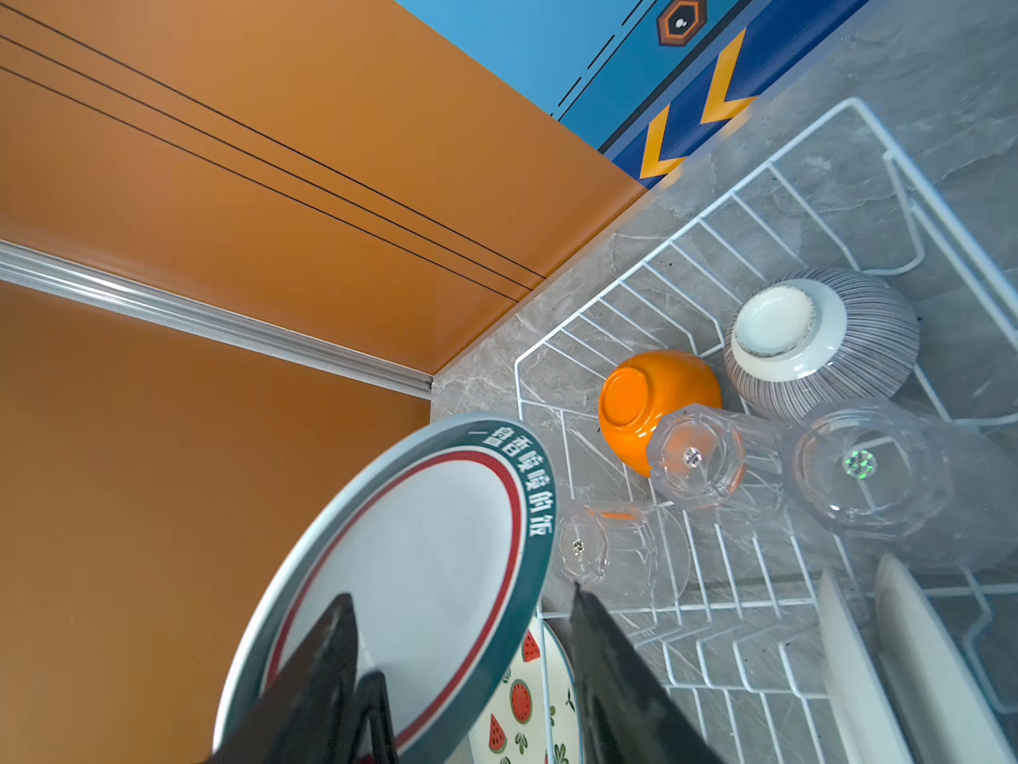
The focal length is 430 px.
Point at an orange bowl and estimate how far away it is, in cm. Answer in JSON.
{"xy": [653, 403], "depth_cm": 36.7}
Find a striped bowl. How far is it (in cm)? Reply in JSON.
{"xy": [818, 338], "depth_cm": 27.5}
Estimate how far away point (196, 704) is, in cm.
61.1
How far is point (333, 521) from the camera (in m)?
0.152
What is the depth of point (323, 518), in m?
0.150
